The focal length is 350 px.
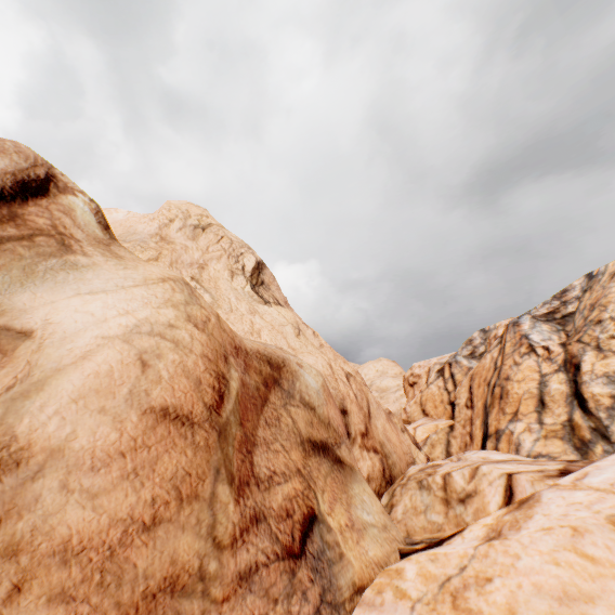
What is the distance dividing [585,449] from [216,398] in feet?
53.2

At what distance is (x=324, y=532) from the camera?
5.91m

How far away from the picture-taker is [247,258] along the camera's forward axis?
1586 cm

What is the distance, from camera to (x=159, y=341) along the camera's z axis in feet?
17.1

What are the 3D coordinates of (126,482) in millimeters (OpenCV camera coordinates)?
(-2190, 2107, 4134)

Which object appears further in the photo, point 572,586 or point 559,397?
point 559,397

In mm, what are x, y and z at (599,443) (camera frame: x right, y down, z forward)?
(11652, 5441, 14179)

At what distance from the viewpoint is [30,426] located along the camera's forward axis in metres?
3.99

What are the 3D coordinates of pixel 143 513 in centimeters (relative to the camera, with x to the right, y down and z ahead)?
(-196, 246, 410)

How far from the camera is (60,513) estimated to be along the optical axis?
373cm

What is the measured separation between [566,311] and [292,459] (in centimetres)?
2110

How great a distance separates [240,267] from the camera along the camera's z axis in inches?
597

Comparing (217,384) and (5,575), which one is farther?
(217,384)

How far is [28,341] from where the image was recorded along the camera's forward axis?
497 centimetres

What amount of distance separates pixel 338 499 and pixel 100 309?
566cm

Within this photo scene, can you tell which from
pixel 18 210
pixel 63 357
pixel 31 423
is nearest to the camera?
pixel 31 423

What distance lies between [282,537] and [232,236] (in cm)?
1345

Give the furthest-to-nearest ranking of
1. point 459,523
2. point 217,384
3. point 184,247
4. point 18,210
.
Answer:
point 184,247
point 459,523
point 18,210
point 217,384

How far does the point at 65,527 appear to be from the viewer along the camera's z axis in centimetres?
371

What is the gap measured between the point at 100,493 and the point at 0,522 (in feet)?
2.93

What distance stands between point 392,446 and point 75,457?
33.8 feet

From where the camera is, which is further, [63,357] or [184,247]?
[184,247]

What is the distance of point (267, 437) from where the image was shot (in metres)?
6.58
